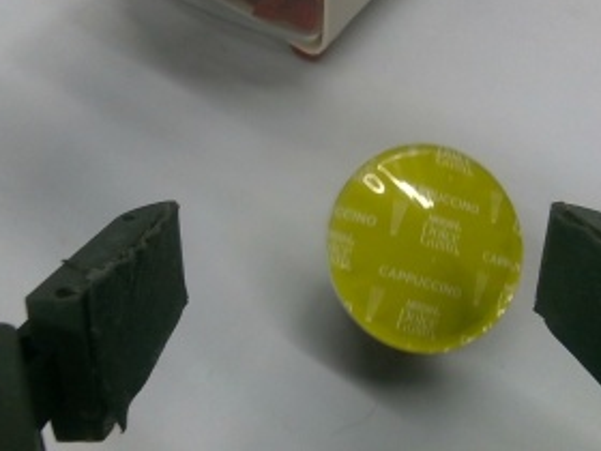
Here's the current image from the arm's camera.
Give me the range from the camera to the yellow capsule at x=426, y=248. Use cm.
12.0 centimeters.
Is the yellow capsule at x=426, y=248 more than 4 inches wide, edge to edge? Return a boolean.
False
